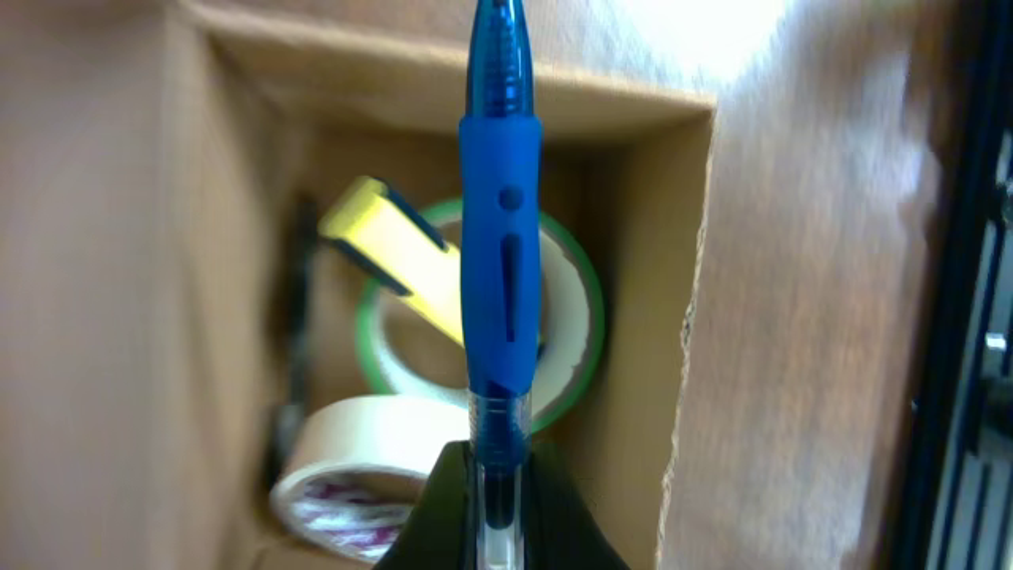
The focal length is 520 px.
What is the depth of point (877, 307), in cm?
27.9
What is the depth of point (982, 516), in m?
0.28
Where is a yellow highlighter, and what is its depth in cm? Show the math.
Pixel: (371, 227)
Edges: (387, 287), (434, 229)
Apparent span = √((434 - 387)² + (287 - 229)²) = 75 px
Physical span ≈ 2.3 cm
Distance from the camera = focal length × physical span / apparent span = 520 × 2.3 / 75 = 15.9 cm
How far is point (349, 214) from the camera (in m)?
0.15
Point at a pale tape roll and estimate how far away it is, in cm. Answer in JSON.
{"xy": [374, 437], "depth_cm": 16.5}
